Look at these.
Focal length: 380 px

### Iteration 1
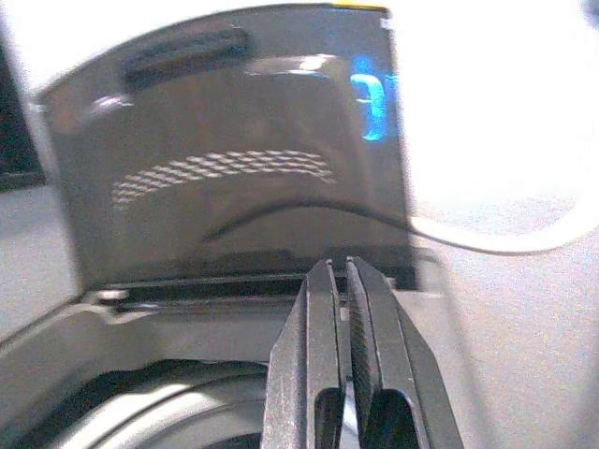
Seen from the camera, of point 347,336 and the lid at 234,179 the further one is the lid at 234,179.
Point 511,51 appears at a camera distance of 49.4cm.
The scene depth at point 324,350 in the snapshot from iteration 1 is 7.2cm.
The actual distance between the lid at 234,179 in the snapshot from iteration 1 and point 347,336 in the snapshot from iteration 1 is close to 40.5cm.

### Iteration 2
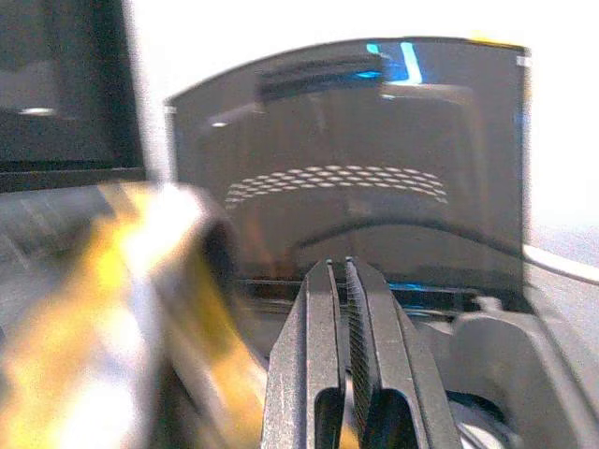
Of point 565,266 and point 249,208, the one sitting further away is point 249,208.
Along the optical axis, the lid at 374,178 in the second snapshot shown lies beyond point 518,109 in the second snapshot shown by 6.3cm.

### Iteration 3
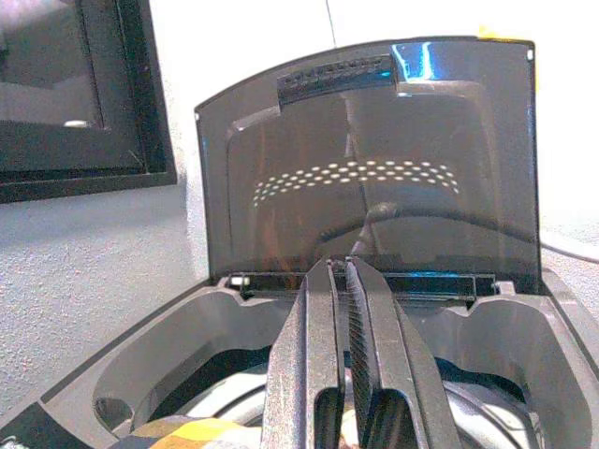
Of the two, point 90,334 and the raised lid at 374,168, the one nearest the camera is the raised lid at 374,168.
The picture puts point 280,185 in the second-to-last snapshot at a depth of 47.0cm.
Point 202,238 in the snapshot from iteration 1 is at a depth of 49.9cm.
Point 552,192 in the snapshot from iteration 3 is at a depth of 52.4cm.
